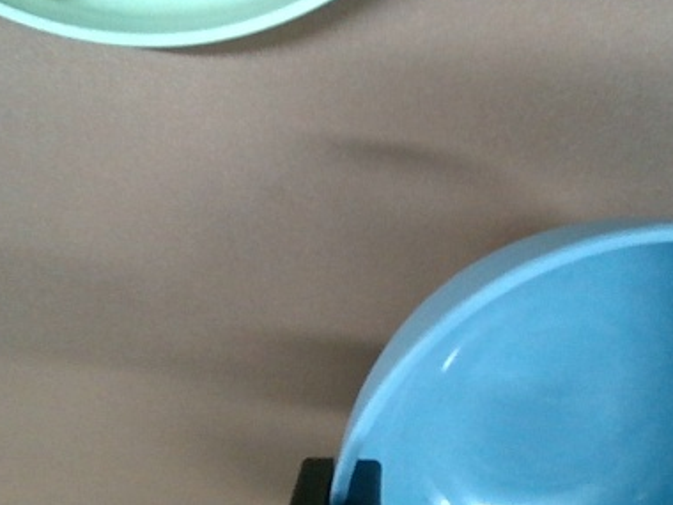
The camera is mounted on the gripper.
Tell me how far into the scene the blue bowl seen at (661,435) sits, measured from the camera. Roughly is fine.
That's 7 in.
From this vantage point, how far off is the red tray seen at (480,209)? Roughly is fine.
The camera can't see the red tray from here.
